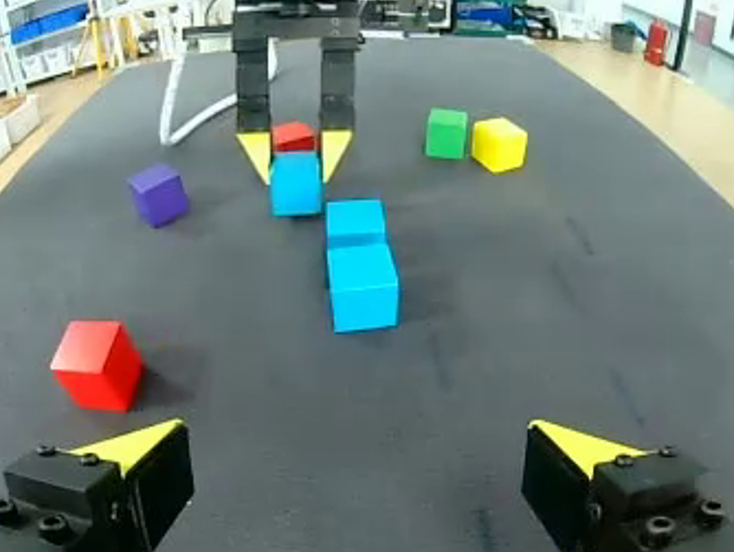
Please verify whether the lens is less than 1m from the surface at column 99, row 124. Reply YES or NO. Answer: YES.
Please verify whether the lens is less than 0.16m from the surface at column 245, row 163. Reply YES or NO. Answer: NO.
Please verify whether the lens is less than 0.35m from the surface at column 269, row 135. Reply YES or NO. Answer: YES.
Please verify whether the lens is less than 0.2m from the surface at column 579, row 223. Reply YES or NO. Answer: NO.
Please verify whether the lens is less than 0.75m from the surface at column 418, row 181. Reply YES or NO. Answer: YES.
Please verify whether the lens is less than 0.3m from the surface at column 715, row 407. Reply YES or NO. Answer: YES.
